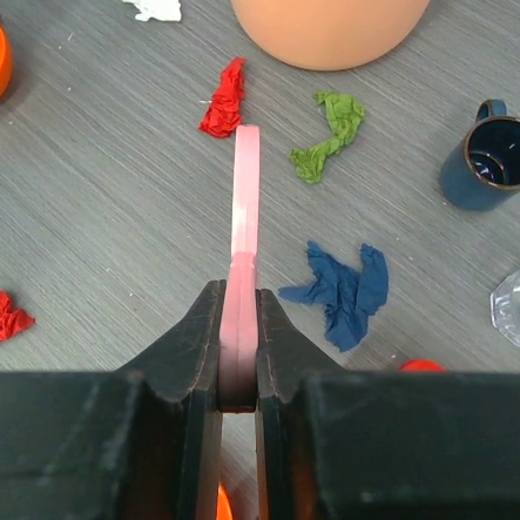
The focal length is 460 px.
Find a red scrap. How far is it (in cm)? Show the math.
Location: (221, 120)
Opposite edges: (214, 136), (241, 72)
Size in the image = sqrt((241 - 214)^2 + (136 - 72)^2) = 69 px
Real size ≈ 7.4 cm
Depth = focal length * real size / size in the image = 460 * 7.4 / 69 = 49.3 cm
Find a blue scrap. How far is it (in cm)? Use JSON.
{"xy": [352, 294], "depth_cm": 41.2}
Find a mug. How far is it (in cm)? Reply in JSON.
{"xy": [498, 161], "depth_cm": 41.4}
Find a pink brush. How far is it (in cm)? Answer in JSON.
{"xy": [237, 367], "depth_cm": 10.4}
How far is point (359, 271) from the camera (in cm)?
42.7
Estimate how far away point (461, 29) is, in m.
0.47
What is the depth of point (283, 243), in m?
0.44
